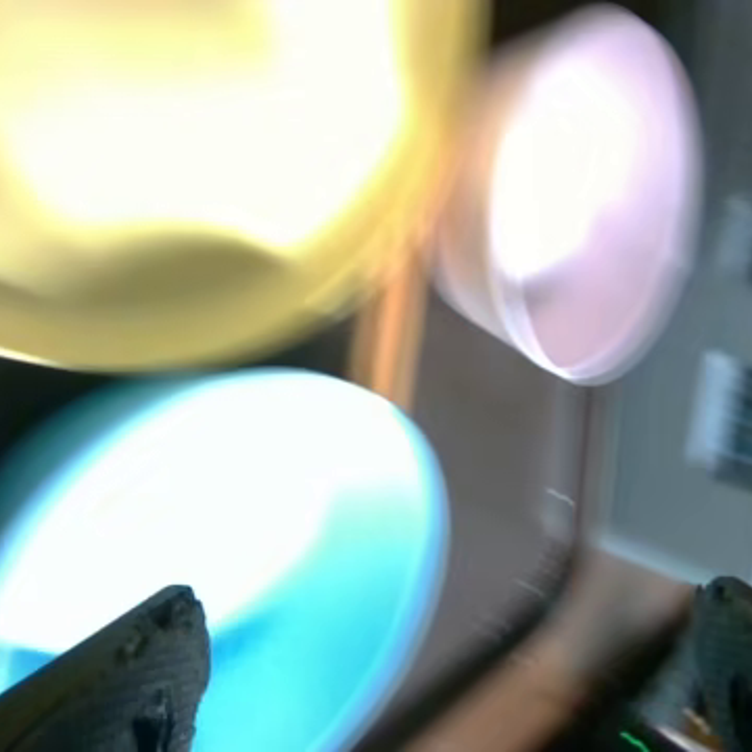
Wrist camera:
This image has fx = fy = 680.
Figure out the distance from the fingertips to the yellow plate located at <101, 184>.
Approx. 5in.
